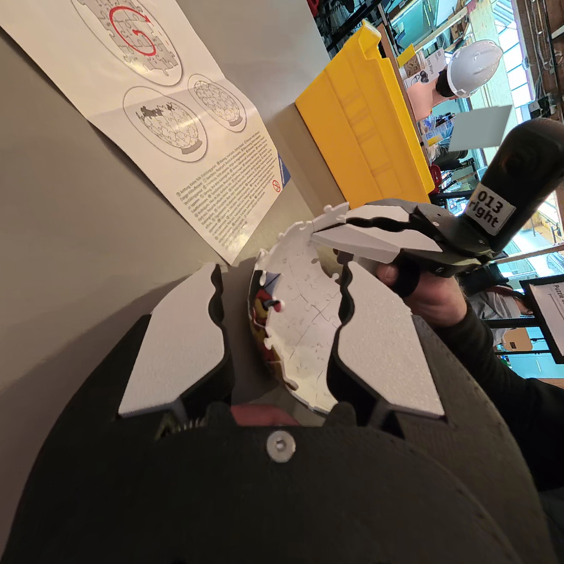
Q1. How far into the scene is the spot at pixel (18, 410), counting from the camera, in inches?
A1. Somewhere near 3.1 in.

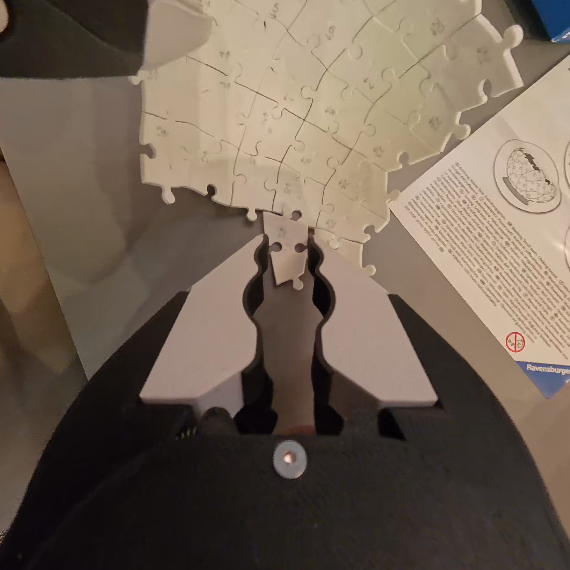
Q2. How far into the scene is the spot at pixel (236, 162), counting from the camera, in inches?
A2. Somewhere near 5.5 in.

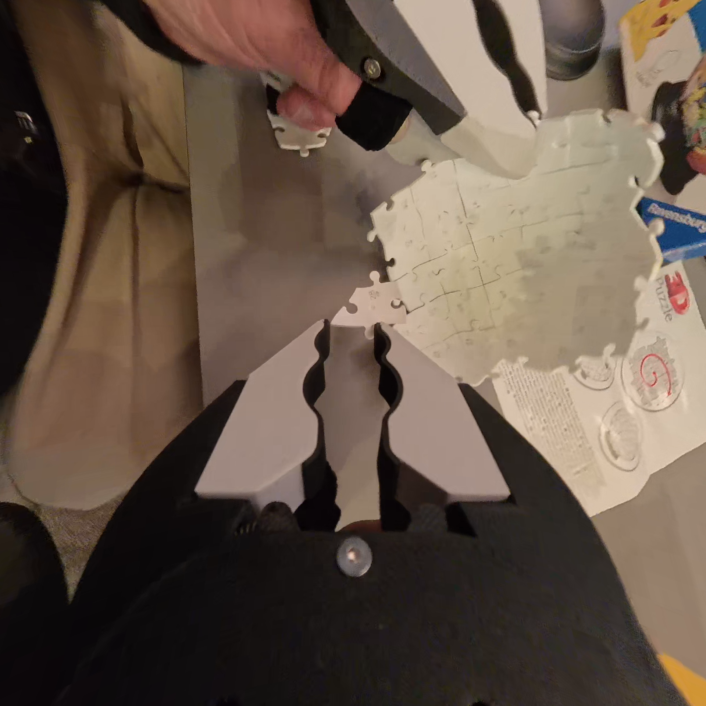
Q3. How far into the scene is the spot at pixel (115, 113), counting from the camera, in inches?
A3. Somewhere near 7.5 in.

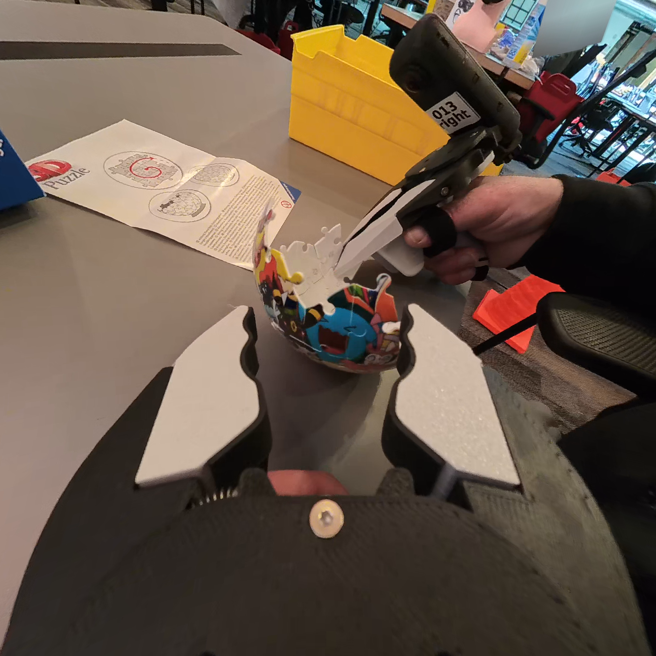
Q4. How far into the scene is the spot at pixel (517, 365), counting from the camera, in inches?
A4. Somewhere near 50.7 in.

